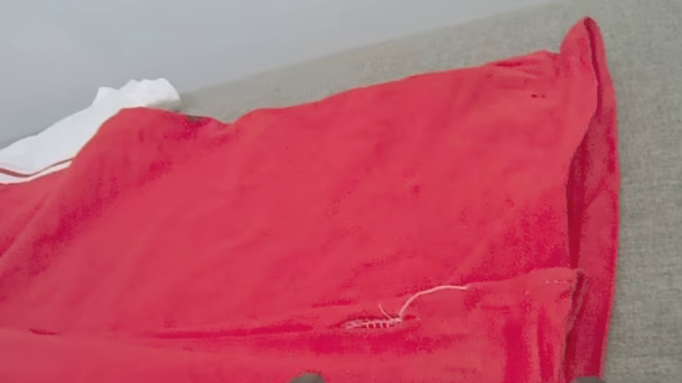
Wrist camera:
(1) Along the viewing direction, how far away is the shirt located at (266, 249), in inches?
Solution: 10.0 inches.
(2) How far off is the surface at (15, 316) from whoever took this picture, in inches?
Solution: 12.1 inches.
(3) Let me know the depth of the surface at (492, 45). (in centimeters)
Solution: 32.2 centimeters.
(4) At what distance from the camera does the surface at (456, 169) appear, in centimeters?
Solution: 23.9 centimeters.
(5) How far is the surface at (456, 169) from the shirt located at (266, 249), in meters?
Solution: 0.082 meters.
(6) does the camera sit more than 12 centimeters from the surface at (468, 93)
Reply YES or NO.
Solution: YES.
